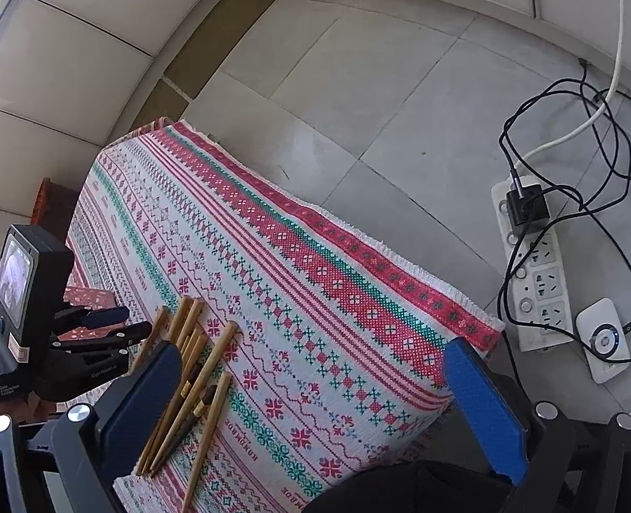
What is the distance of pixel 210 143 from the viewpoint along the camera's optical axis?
0.353 metres

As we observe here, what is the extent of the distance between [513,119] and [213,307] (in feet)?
1.361

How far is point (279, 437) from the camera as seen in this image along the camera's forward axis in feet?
0.669

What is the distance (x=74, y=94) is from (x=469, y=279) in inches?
51.50

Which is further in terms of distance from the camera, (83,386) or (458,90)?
(458,90)

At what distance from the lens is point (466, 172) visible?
1.360 ft

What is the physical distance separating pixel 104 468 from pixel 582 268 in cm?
45.6

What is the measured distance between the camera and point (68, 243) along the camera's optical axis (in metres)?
0.523

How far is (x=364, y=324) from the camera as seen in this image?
18.7 centimetres

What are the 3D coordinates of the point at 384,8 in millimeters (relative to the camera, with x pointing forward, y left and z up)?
(530, -147, 523)

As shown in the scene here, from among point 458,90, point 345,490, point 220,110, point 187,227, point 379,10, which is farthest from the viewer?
point 220,110

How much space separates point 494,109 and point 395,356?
1.376ft

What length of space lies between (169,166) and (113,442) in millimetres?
336

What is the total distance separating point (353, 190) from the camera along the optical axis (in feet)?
1.683

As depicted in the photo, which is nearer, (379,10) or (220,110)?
(379,10)

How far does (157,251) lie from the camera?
1.053 ft

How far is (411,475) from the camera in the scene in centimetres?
15.5

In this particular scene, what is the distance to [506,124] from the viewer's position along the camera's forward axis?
13.41 inches

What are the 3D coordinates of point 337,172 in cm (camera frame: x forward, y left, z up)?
(53.3, -3.6, 14.1)

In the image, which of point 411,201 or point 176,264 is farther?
point 411,201

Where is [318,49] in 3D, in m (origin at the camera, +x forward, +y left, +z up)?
(0.607, -0.008, 0.448)

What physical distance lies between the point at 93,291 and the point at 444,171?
509mm

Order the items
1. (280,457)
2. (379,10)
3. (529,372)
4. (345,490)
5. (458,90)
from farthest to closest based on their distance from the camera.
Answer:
(379,10), (458,90), (529,372), (280,457), (345,490)
